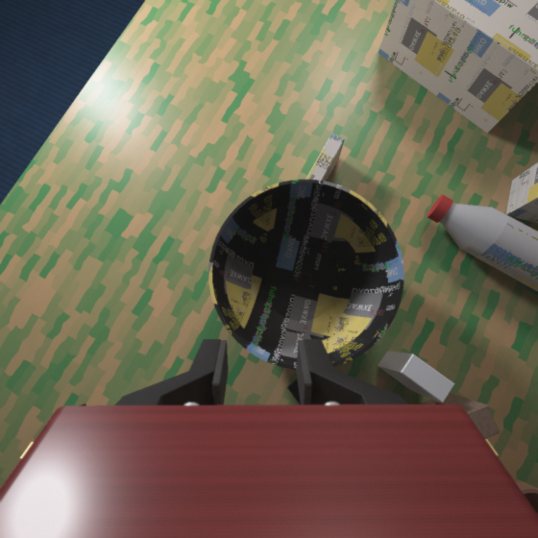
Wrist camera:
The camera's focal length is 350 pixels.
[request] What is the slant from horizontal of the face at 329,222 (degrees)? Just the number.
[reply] 56
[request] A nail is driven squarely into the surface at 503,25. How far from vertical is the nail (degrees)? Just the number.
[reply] 0
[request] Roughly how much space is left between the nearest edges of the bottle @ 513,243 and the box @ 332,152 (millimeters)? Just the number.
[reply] 126
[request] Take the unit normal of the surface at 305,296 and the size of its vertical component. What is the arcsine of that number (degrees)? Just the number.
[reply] 90
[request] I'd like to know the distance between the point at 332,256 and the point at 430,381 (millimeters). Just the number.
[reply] 168
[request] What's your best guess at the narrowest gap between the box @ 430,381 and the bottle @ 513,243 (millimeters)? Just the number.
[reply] 142
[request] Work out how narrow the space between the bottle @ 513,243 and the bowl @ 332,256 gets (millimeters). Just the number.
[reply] 82
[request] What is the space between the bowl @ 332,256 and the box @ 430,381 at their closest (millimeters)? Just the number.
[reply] 33
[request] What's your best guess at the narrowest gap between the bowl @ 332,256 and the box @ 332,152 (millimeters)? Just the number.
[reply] 22
